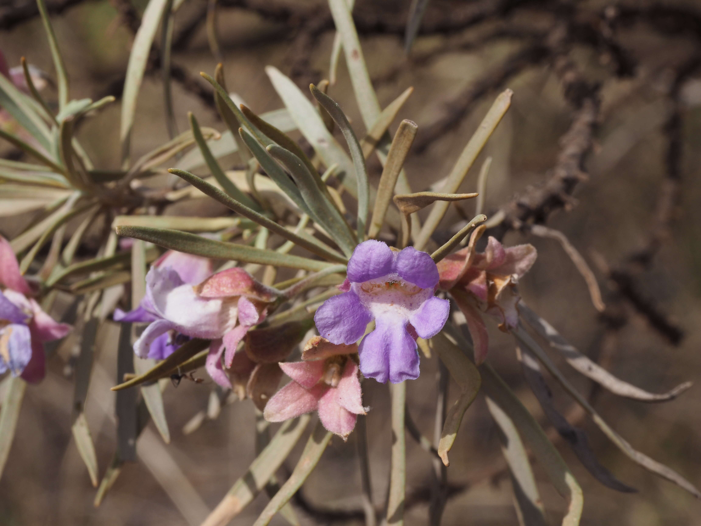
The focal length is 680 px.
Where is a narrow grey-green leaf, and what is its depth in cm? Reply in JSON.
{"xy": [216, 247], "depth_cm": 10.9}
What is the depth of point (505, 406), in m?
0.130
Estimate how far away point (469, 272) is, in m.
0.109
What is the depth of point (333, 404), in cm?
10.9
